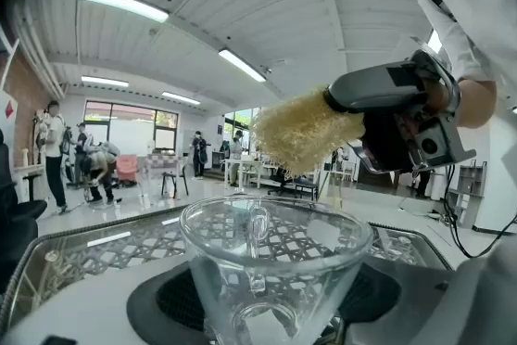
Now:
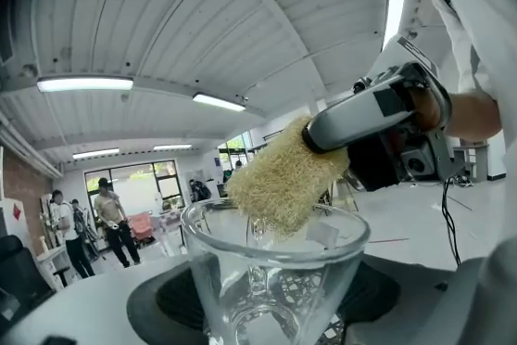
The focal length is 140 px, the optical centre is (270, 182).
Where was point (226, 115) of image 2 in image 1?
[245, 82]
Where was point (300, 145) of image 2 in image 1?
moved
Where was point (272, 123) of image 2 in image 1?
hidden
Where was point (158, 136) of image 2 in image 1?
[171, 83]
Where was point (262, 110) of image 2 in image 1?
[280, 91]
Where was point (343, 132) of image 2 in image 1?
moved
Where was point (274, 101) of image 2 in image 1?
[296, 85]
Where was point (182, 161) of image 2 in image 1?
[185, 118]
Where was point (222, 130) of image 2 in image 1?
[235, 97]
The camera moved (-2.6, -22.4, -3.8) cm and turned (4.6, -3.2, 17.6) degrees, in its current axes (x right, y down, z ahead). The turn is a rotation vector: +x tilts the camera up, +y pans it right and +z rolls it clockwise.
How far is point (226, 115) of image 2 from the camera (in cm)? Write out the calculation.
Match in image 1: (245, 82)
Lens distortion: too large to triangulate
Estimated depth ≈ 342.9 cm
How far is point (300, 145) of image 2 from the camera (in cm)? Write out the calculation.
Match in image 1: it moved, so can't triangulate
Estimated depth ≈ 8.8 cm
